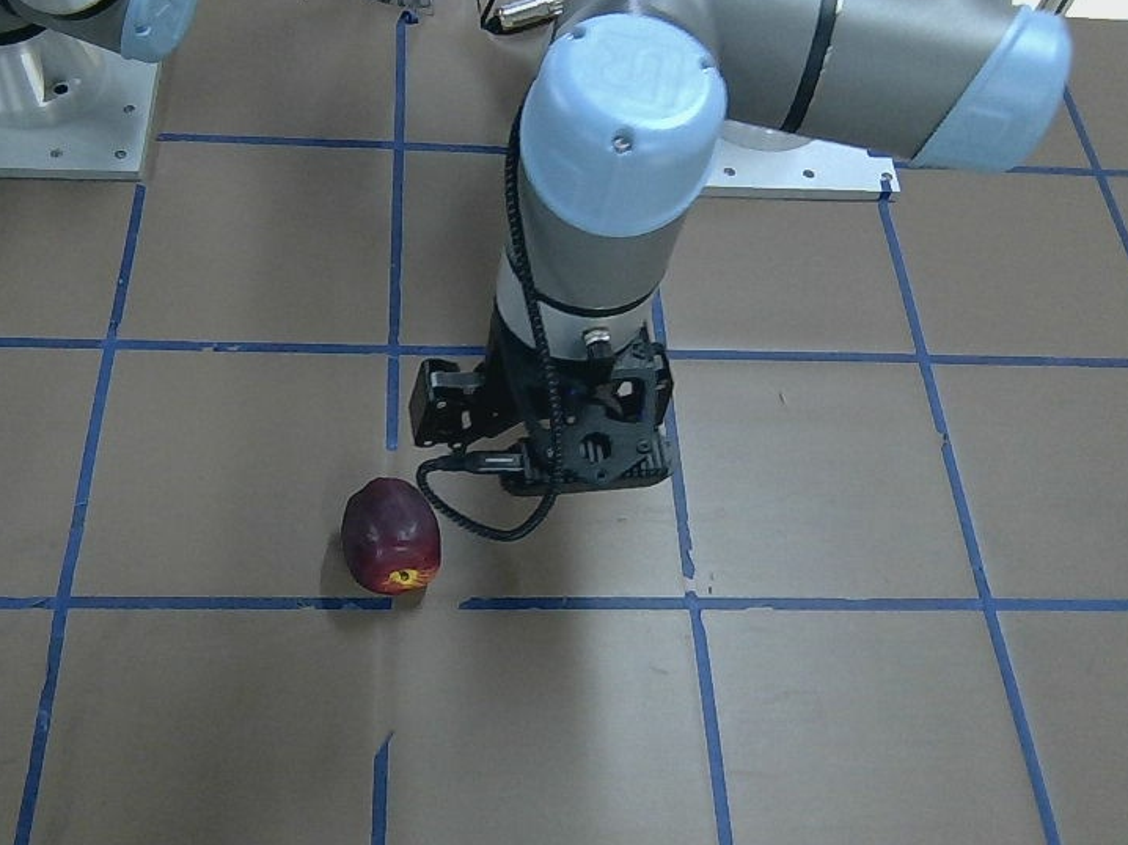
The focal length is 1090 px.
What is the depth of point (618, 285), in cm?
47.7
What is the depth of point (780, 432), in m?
0.946
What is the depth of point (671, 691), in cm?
82.8
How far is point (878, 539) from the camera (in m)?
0.900
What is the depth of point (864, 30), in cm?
46.8
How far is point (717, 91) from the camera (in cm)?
41.5
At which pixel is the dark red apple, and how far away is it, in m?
(390, 530), 0.804 m
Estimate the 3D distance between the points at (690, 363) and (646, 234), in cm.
55.1
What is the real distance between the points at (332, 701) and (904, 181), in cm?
75.6
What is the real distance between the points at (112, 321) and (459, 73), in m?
0.449
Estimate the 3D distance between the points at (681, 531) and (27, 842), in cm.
53.8
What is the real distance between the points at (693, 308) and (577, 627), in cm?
33.5
